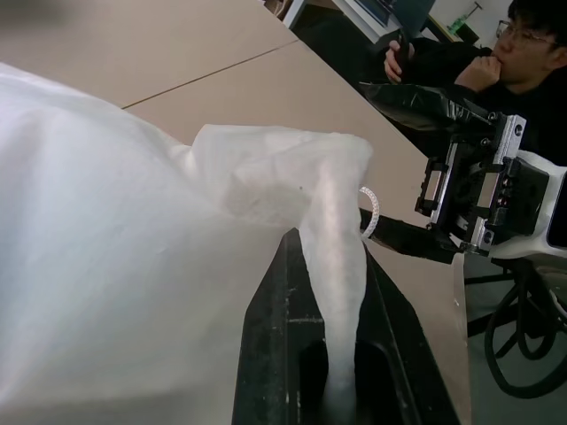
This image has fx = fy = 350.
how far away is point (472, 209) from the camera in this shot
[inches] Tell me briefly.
The distance from the camera to point (472, 209) is 7.0 in.

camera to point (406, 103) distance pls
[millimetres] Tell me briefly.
From where the picture was taken, point (406, 103) is about 162 mm away.

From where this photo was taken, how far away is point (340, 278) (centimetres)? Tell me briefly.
The camera is separated from point (340, 278) by 6.4 cm.

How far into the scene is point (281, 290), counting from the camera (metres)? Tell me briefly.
Seen from the camera, point (281, 290) lies at a depth of 0.065 m.

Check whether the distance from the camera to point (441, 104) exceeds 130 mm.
Yes

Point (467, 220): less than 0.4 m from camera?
Yes

